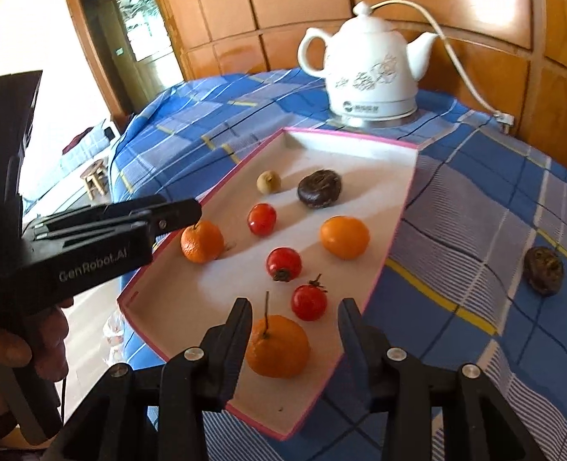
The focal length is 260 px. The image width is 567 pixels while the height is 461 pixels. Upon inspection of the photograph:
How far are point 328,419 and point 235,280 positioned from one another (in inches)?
5.35

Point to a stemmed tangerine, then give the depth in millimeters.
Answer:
(278,346), 140 millimeters

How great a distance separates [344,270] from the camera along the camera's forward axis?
203mm

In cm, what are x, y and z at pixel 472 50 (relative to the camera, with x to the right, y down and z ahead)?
(32.3, -31.8, 27.6)

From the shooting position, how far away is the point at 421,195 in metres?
0.242

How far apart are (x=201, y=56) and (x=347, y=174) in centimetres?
120.2

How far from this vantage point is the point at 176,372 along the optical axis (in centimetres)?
6.5

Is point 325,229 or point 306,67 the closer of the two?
point 325,229

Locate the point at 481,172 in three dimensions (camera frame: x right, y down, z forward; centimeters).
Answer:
(24.1, -7.3, 24.4)

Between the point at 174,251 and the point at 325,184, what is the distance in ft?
0.534

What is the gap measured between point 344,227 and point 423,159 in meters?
0.168

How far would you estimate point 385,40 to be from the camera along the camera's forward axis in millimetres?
271

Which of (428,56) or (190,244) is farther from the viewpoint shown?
(428,56)

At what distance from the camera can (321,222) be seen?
0.244m

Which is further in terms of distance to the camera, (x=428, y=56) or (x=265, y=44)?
(x=265, y=44)

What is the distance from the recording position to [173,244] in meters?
0.243

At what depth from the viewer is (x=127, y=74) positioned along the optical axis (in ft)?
9.658

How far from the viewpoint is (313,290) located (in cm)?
17.2

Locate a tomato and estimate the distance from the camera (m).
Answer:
(309,302), 0.168 m
